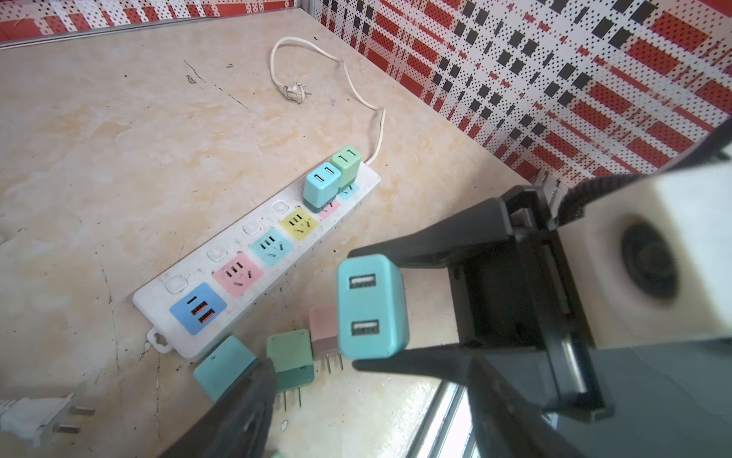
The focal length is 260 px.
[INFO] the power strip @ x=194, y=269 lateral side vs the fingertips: left
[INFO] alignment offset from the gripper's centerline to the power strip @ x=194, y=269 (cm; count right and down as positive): [-17.1, 6.0]
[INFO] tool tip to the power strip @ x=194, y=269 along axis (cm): 14.3
